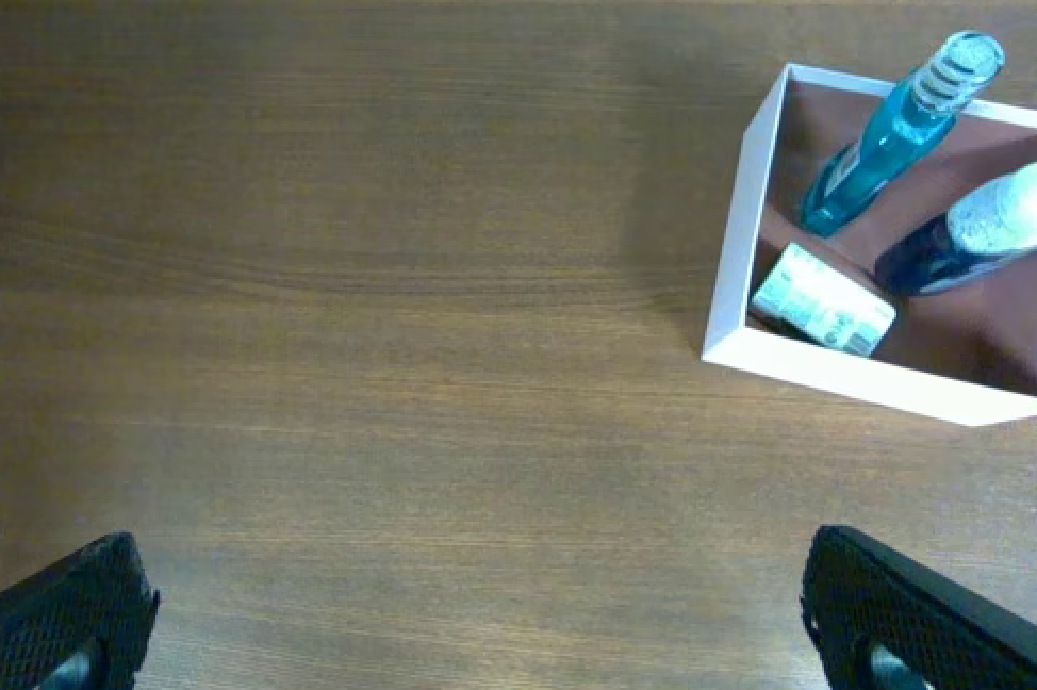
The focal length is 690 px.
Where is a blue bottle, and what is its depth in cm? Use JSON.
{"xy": [912, 122], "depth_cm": 39.8}
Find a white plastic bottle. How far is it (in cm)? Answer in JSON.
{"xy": [1025, 211], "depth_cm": 39.2}
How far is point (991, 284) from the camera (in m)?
0.50
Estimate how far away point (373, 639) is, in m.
0.47
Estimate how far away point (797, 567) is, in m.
0.46
